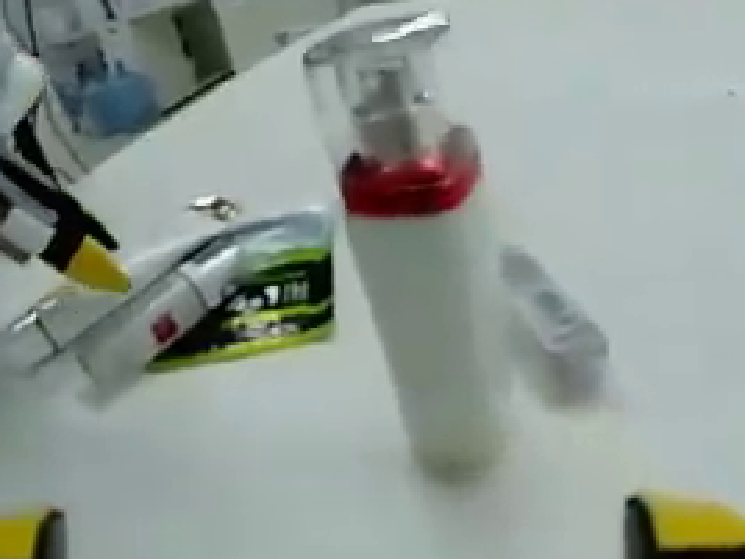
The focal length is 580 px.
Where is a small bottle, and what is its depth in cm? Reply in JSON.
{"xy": [410, 162], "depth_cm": 15.8}
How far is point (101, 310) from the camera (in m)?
0.38
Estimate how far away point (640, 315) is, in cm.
25.8
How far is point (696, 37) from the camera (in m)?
0.56
